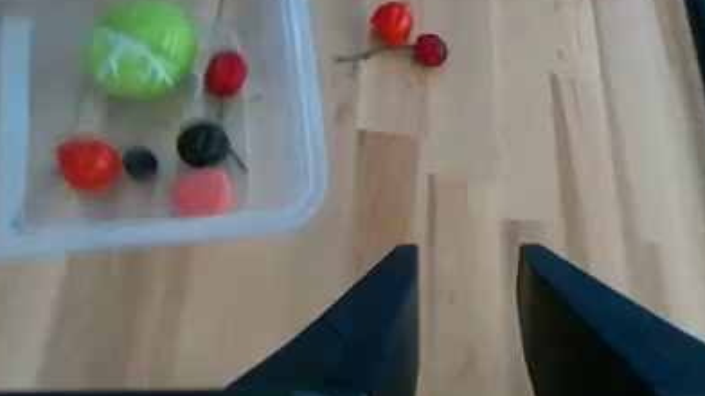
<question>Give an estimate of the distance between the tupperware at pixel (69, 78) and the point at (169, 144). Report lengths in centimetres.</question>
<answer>I get 6.0cm.</answer>
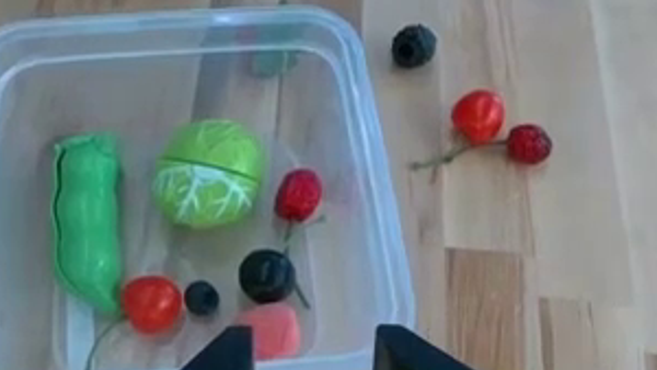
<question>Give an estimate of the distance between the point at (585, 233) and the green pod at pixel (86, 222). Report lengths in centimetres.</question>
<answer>I get 23.9cm.</answer>
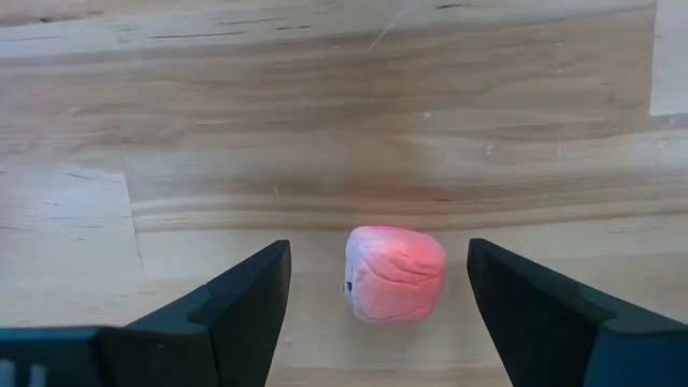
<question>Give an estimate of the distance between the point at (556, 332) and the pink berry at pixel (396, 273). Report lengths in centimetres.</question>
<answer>I get 4.1cm.</answer>
